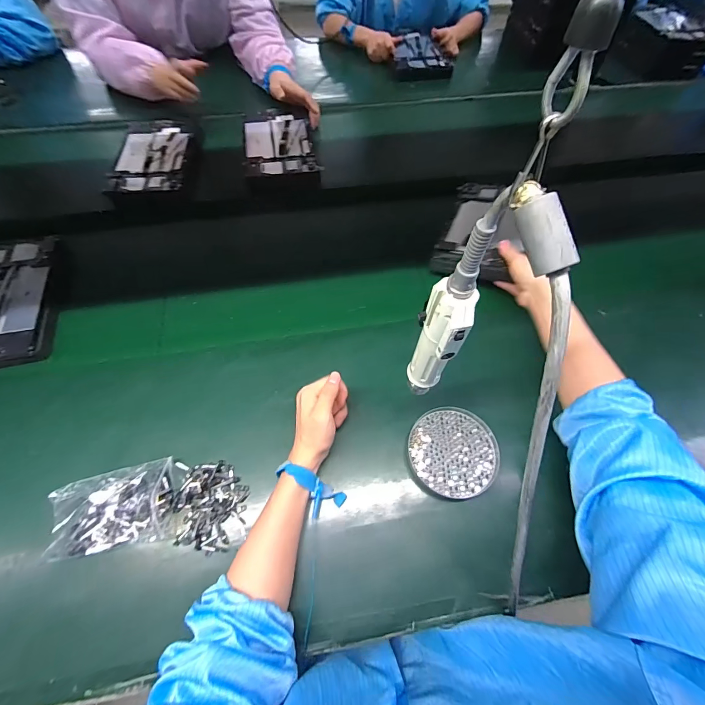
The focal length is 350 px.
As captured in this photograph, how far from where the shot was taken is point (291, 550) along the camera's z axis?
0.382m

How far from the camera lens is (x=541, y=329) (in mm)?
487

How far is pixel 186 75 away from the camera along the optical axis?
742 mm

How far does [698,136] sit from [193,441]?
1690 millimetres

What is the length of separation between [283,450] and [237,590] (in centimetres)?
16.8

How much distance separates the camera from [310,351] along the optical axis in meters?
0.542

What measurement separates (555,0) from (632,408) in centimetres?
107.9

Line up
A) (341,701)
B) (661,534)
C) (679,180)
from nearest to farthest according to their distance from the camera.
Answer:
(661,534) → (341,701) → (679,180)

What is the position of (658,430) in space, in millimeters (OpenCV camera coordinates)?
(303, 77, 343)

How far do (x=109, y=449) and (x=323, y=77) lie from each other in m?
1.182

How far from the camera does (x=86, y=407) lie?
501 mm

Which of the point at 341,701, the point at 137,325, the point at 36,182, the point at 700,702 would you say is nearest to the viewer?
the point at 700,702

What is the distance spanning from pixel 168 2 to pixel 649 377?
1.320 meters

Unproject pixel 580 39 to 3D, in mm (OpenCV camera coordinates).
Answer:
(79, -108, 120)

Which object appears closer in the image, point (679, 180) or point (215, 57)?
point (679, 180)

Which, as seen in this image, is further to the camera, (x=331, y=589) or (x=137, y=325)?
(x=137, y=325)

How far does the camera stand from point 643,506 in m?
0.302

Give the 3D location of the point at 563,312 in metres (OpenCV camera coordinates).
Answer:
(0.104, -0.020, 0.171)

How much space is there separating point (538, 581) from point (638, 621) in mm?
183

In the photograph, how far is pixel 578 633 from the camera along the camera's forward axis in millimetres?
253

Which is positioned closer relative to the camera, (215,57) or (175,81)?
(175,81)

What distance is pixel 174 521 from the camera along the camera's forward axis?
41.8 cm

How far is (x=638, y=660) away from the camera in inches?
8.27
